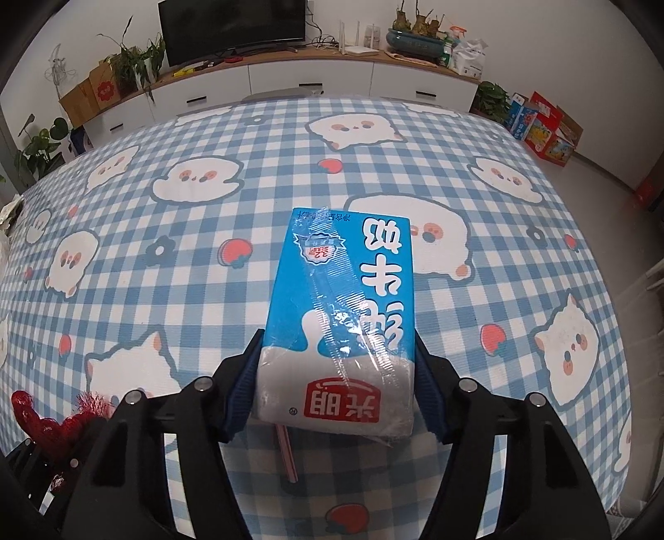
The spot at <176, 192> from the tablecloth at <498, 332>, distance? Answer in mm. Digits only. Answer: 294
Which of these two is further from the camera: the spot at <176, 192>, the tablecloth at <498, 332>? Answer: spot at <176, 192>
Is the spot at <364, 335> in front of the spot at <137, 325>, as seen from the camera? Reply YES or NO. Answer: YES
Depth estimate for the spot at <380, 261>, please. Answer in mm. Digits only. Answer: 121
